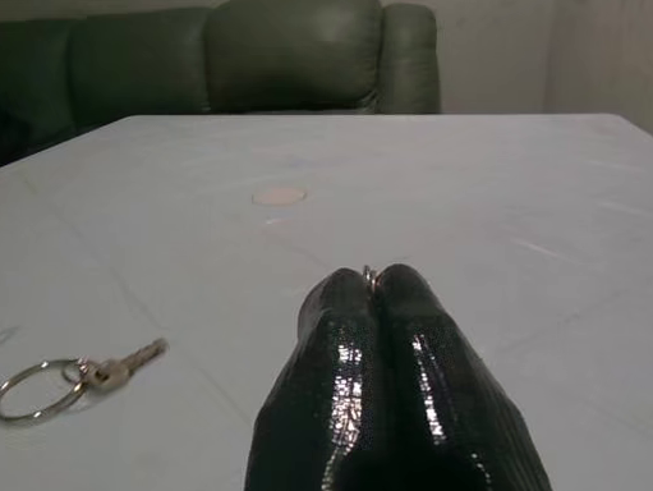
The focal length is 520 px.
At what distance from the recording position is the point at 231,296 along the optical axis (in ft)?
0.959

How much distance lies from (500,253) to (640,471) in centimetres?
16.7

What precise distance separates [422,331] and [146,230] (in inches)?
14.14

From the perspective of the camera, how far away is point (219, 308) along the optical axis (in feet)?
0.915

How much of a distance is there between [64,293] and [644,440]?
0.303 metres

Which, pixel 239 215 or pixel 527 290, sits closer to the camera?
pixel 527 290

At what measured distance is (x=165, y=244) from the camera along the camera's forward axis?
1.204 ft

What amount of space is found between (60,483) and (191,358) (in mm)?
73

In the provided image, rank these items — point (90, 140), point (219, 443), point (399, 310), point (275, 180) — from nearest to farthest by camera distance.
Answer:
point (399, 310)
point (219, 443)
point (275, 180)
point (90, 140)

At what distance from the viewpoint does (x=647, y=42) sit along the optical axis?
91.2 centimetres

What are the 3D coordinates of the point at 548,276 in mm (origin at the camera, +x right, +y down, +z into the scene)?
(127, 18, 292)

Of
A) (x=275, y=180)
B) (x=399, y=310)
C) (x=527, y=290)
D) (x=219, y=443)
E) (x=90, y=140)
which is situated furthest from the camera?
(x=90, y=140)

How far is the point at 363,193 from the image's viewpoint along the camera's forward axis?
0.439 m

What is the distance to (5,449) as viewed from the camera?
197 millimetres

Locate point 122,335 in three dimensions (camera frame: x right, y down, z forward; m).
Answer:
(-0.103, 0.045, 0.258)

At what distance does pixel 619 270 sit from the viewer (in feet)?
0.962

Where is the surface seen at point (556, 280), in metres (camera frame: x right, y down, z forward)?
(0.129, 0.020, 0.288)

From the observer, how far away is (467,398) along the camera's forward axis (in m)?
0.063

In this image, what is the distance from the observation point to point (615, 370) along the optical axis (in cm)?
21.6

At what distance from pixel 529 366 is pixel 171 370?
0.521ft

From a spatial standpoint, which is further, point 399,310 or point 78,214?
point 78,214

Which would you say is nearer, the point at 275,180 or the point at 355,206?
the point at 355,206

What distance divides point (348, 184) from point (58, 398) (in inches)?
11.89
